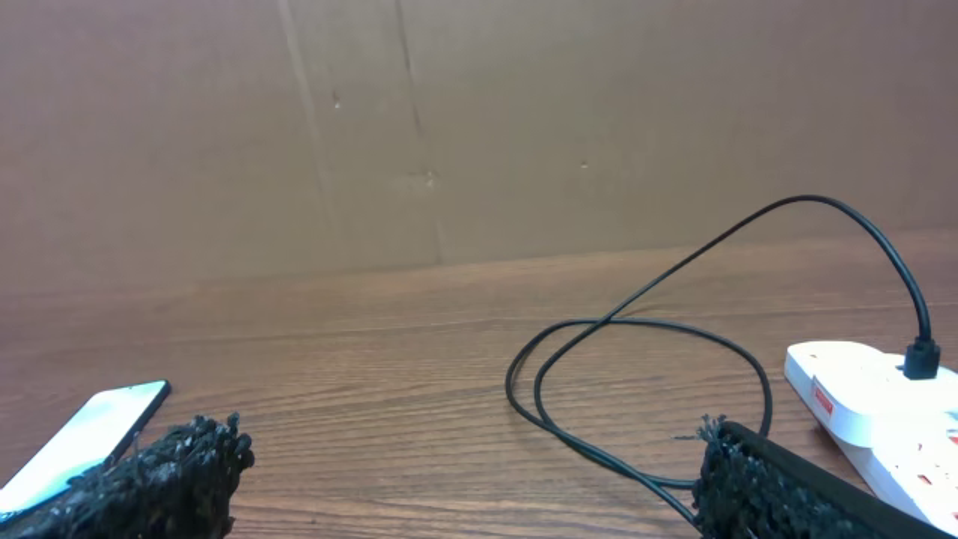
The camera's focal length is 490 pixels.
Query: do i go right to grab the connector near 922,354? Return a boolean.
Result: True
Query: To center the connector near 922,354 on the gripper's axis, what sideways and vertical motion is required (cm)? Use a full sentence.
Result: The alignment correction needed for the connector near 922,354 in the gripper's own frame is 24.3cm right and 8.0cm down.
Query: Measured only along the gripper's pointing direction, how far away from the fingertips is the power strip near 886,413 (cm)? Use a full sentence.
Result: The along-axis distance from the fingertips to the power strip near 886,413 works out to 13.1cm.
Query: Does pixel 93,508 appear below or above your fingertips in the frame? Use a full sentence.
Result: Pixel 93,508 appears below the fingertips in the frame.
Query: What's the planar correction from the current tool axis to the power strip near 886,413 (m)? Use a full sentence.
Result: The sideways and vertical offset from the gripper's axis to the power strip near 886,413 is 0.220m right and 0.107m down.
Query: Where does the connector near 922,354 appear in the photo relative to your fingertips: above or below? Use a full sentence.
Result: In the photo, the connector near 922,354 is above the fingertips.
